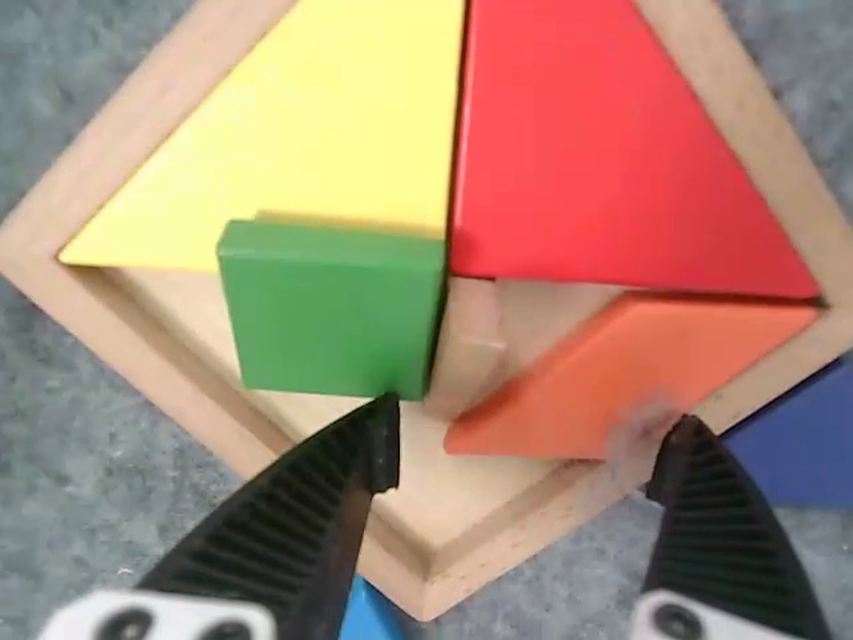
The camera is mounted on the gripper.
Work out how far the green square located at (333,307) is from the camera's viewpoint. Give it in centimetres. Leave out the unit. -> 10.3
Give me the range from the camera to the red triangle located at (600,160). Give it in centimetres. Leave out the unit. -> 10.1
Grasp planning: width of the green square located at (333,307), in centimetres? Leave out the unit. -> 3.6
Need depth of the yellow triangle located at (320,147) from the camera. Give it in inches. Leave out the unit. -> 4.0
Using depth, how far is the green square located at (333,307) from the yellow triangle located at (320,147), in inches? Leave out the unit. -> 1.1
